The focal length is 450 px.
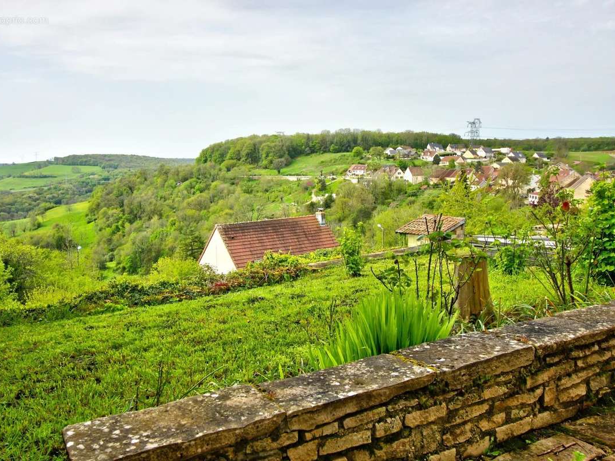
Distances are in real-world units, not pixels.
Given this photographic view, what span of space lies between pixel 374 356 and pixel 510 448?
2.68 feet

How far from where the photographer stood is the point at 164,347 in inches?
216

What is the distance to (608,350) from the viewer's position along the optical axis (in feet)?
9.24

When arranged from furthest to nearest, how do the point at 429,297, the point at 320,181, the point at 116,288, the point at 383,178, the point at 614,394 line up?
1. the point at 320,181
2. the point at 383,178
3. the point at 116,288
4. the point at 429,297
5. the point at 614,394

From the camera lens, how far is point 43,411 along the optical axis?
3559 mm

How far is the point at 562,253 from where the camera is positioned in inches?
179

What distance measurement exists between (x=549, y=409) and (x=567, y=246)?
348 centimetres

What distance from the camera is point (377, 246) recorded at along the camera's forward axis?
35.8 metres

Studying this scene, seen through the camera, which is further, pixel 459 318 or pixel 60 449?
pixel 459 318

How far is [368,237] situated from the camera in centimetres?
4117

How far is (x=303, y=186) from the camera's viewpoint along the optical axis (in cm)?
7752

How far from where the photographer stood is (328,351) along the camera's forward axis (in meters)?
2.77

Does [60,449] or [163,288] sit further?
[163,288]

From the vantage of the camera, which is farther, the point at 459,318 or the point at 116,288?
the point at 116,288

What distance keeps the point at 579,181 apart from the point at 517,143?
6544 centimetres

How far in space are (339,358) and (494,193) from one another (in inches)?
1454

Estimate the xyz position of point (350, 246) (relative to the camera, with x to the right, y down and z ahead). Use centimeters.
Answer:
(111, 42, 1159)

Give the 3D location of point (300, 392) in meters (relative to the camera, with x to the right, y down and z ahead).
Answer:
(-0.03, 0.73, 2.02)

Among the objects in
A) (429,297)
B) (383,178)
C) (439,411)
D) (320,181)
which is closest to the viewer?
(439,411)

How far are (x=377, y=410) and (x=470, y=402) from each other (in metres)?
0.57

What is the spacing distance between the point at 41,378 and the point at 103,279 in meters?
48.2

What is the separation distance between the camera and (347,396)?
195cm

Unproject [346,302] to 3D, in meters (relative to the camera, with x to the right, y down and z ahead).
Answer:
(0.65, 1.19, 7.47)
